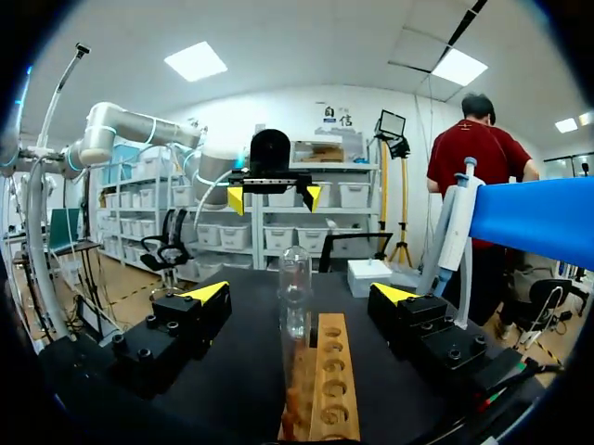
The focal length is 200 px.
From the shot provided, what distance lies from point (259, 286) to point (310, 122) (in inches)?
88.31

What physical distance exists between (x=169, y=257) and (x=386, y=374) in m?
1.94

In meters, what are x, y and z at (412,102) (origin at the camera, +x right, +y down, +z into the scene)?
(1.565, -1.616, 2.070)

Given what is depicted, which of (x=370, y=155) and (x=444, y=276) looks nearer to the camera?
(x=444, y=276)

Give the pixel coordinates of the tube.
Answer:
(295,295)

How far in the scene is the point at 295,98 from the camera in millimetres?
2270

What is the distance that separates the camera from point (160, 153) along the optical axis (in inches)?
76.53

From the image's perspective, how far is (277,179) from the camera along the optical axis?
0.32m

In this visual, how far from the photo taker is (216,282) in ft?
1.78

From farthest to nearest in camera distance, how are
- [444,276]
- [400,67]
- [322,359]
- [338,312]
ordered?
[400,67], [338,312], [444,276], [322,359]

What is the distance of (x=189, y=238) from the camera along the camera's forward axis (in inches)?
78.26

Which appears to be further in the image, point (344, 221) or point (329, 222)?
point (344, 221)

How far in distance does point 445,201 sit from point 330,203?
5.771 ft

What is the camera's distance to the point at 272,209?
6.053ft

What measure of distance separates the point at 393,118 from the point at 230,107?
2.19 meters

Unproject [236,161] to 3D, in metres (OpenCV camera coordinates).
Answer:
(-0.153, -0.132, 0.433)

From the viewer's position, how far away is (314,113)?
2261 mm

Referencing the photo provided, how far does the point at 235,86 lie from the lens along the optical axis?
216.4 centimetres
